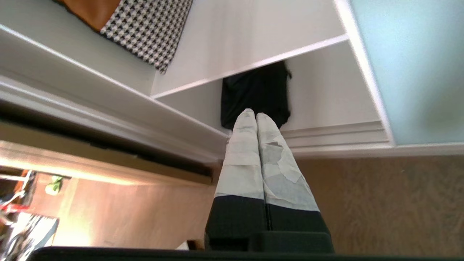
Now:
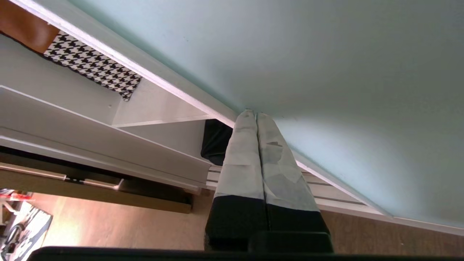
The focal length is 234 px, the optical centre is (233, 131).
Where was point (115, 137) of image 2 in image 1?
[152, 108]
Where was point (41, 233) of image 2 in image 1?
[48, 238]
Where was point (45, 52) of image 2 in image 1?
[102, 28]
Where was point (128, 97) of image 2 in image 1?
[165, 69]
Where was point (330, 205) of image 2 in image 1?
[341, 150]
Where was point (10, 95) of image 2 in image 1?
[73, 67]
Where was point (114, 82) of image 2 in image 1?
[154, 55]
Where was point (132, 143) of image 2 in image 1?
[165, 114]
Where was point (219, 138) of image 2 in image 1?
[236, 109]
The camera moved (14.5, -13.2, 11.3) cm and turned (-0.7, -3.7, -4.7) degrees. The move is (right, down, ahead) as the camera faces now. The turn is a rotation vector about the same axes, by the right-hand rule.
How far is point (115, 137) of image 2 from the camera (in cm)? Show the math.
Same point in image 1: (152, 108)
Lens distortion: small
Corrected for the turn = (152, 108) rotated by (0.7, 3.7, 4.7) degrees = (171, 100)
Disparity in x = 171 - 115 = 56 px
Pixels from centre = 171 - 233 = -62 px
Depth = (focal length × move right - pixels from centre × move ahead) / disparity = (234 × 14.5 - (-62) × 11.3) / 56 = (3393 - (-700.6)) / 56 = 4093.6 / 56 = 73.1 cm
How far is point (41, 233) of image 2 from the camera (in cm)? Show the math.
Same point in image 1: (48, 238)
Lens distortion: small
Corrected for the turn = (48, 238) rotated by (0.7, 3.7, 4.7) degrees = (65, 216)
Disparity in x = 65 - 41 = 24 px
Pixels from centre = 65 - 233 = -168 px
Depth = (focal length × move right - pixels from centre × move ahead) / disparity = (234 × 14.5 - (-168) × 11.3) / 24 = (3393 - (-1898.4)) / 24 = 5291.4 / 24 = 220.5 cm
